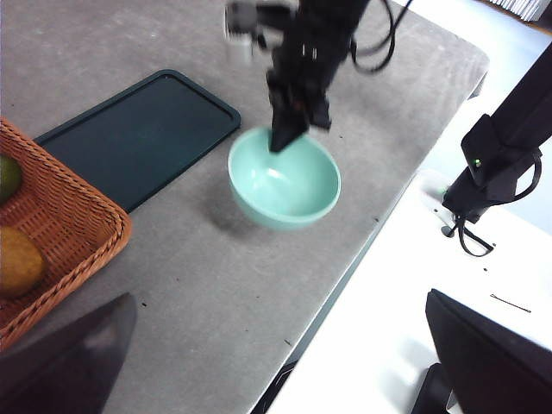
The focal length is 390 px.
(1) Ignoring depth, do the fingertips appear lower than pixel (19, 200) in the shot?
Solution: yes
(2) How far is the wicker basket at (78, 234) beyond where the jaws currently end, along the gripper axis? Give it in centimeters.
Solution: around 30 centimetres
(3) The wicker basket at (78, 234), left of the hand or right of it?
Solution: left
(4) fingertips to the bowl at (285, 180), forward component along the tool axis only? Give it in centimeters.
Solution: around 38 centimetres
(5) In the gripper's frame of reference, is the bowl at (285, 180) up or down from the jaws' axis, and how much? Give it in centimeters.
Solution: down: 7 centimetres
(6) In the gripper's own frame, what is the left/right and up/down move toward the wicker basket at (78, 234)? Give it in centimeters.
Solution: left: 23 centimetres, down: 11 centimetres
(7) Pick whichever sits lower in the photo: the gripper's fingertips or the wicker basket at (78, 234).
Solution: the gripper's fingertips
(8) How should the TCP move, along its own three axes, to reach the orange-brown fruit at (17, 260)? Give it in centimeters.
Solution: left: 25 centimetres, down: 10 centimetres, forward: 22 centimetres
